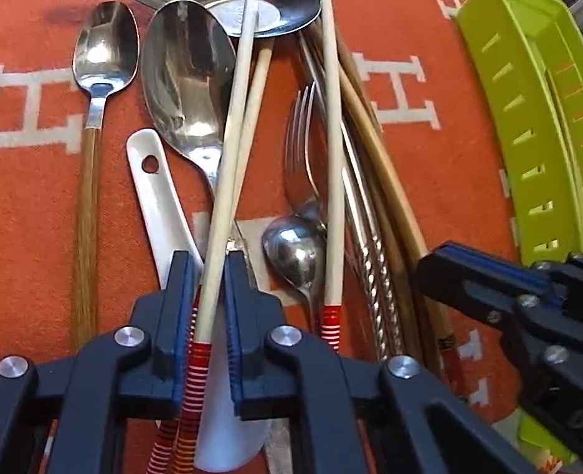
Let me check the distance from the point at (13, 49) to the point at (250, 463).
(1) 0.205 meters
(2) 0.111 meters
1

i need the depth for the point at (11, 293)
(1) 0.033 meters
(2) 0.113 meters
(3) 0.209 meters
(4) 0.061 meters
2

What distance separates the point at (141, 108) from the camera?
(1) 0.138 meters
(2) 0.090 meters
1

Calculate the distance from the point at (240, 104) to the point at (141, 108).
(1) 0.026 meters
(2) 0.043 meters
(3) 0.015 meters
2

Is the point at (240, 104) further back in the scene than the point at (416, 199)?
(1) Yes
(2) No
2

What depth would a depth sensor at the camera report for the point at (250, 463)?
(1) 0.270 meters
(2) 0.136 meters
2

